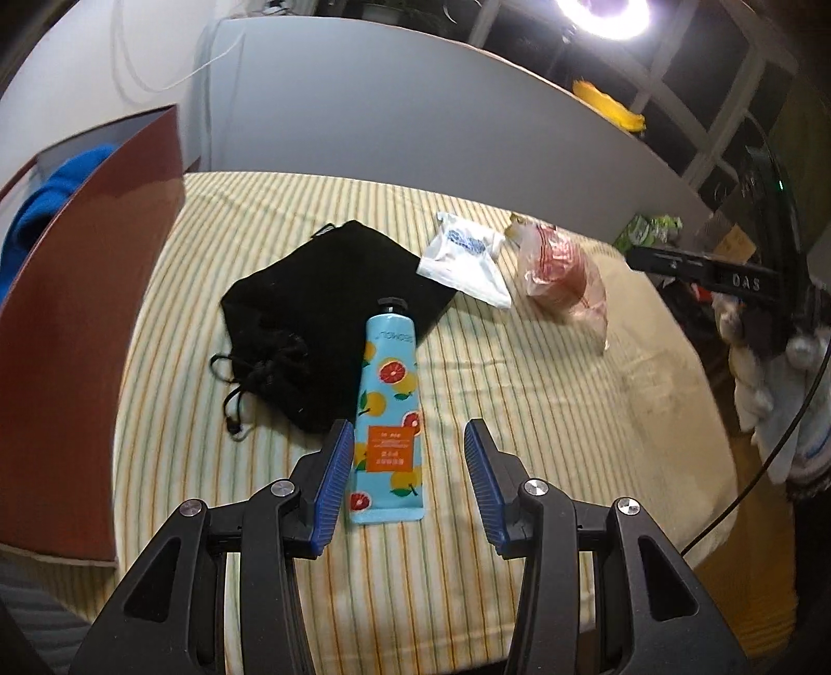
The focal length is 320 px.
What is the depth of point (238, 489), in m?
0.123
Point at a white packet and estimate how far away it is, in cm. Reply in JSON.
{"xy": [464, 259], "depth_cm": 24.5}
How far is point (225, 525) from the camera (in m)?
0.061
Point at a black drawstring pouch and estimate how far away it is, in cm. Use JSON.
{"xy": [317, 316], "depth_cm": 15.6}
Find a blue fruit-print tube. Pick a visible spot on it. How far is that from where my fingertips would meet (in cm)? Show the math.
Where the fingertips would meet: pixel (409, 428), depth ≈ 13.1 cm
Blue fruit-print tube: pixel (387, 421), depth ≈ 14.5 cm
Forward = object depth − fingertip depth = 14.5 − 13.1 = 1.4 cm
Right of the fingertips ≈ -1.0 cm
Down from the fingertips ≈ 0.0 cm
Total distance = √(forward² + right² + down²) = √(1.4² + (-1.0)² + 0.0²) = 1.7 cm
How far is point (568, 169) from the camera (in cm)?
60.4
